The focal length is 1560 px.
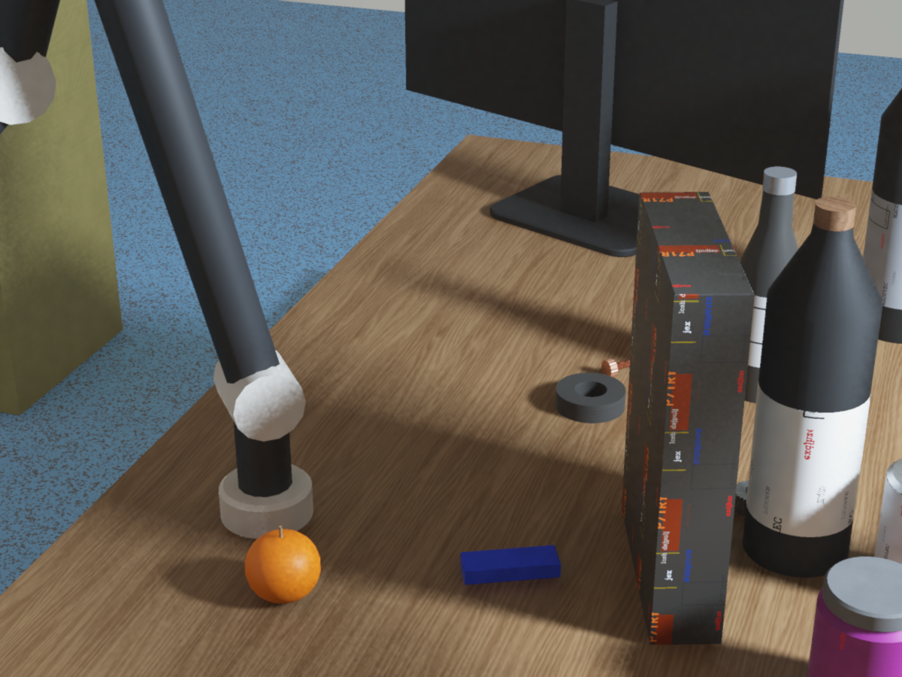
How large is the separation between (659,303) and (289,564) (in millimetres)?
354

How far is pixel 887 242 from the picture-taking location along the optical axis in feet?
5.277

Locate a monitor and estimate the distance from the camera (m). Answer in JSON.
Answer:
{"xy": [635, 92], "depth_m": 1.843}

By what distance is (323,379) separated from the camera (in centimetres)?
158.1

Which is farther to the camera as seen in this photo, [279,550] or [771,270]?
[771,270]

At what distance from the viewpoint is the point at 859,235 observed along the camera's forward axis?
1.905 metres

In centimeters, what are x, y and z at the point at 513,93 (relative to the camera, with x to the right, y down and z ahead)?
(7.8, -30.9, 196.7)

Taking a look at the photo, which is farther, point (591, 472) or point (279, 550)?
point (591, 472)

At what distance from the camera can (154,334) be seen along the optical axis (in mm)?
3675

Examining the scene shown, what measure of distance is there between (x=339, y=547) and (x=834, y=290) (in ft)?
1.513

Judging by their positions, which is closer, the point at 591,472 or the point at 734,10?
the point at 591,472

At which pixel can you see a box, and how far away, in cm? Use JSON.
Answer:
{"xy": [684, 414], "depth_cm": 110.5}

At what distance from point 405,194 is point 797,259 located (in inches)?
130.46

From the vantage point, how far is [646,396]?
3.953 ft

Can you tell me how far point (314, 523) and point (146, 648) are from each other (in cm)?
20.7

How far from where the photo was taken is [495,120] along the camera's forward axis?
503.0 centimetres

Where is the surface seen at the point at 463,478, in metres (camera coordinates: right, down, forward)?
(0.011, 0.127, 1.413)

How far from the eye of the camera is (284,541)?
4.025 feet

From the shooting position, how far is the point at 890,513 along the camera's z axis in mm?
1210
